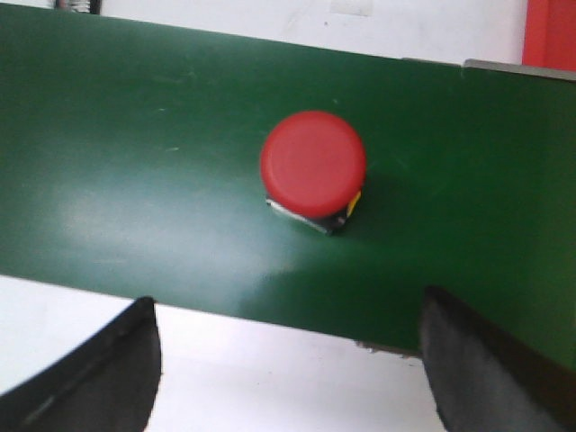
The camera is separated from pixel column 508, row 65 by 23.6 cm.
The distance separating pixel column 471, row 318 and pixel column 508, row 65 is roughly 18.8 cm.
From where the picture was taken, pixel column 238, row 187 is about 23.4 cm away.
